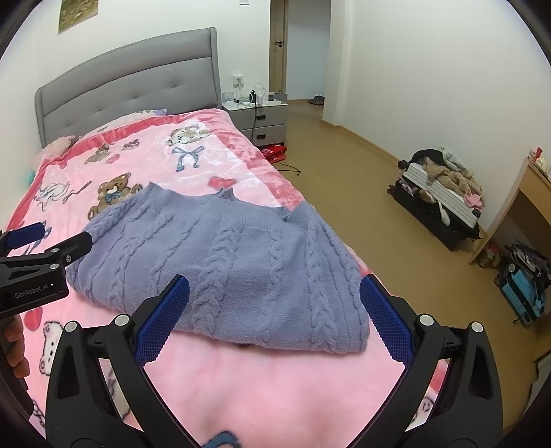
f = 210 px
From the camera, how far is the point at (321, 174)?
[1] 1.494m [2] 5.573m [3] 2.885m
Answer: 1
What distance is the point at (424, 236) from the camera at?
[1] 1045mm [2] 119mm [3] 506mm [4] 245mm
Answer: 1
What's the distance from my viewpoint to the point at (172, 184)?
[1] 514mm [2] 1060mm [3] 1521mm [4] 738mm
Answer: 1
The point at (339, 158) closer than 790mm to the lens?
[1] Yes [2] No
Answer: 2
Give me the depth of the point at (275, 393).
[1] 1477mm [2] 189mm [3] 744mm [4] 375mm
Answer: 2
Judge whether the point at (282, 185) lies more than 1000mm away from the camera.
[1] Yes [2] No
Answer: 2
